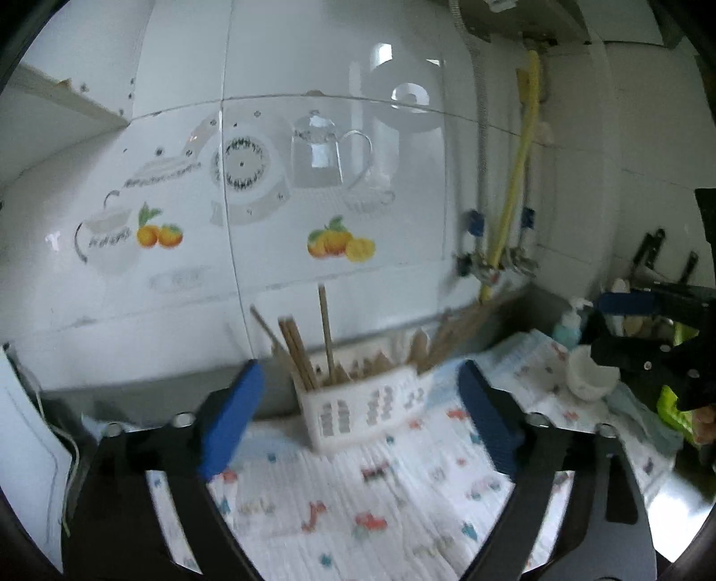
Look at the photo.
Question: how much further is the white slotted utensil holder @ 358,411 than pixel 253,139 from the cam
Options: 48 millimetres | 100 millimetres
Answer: 48 millimetres

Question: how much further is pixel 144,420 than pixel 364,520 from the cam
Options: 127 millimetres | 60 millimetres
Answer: 60 millimetres

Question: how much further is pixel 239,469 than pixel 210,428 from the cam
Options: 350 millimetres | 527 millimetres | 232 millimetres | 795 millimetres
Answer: 232 millimetres

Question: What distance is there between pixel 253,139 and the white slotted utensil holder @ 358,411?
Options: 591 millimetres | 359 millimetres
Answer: 359 millimetres

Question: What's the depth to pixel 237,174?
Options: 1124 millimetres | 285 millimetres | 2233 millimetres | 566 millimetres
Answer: 285 millimetres

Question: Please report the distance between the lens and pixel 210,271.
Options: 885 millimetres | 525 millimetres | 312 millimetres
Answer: 312 millimetres

